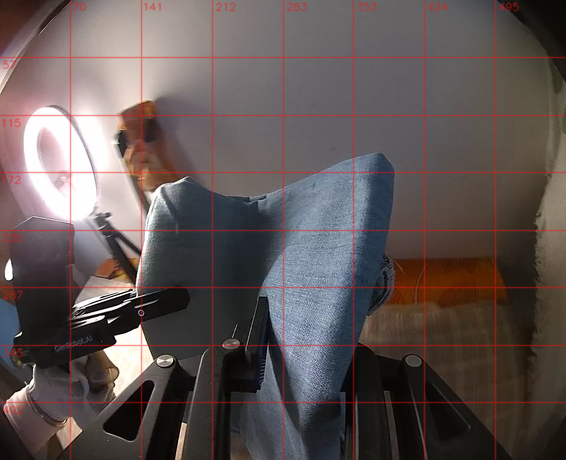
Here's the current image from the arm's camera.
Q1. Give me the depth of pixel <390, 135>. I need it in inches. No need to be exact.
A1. 8 inches

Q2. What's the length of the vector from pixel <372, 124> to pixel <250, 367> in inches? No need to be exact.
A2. 9 inches

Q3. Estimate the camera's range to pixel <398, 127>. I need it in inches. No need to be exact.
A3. 7 inches

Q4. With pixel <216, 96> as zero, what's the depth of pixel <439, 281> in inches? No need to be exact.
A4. 2 inches

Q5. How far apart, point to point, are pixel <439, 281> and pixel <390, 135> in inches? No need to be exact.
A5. 9 inches

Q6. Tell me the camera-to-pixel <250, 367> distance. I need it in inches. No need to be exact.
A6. 3 inches

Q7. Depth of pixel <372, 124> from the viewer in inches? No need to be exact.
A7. 8 inches

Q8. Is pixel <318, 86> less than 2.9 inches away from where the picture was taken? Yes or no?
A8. no

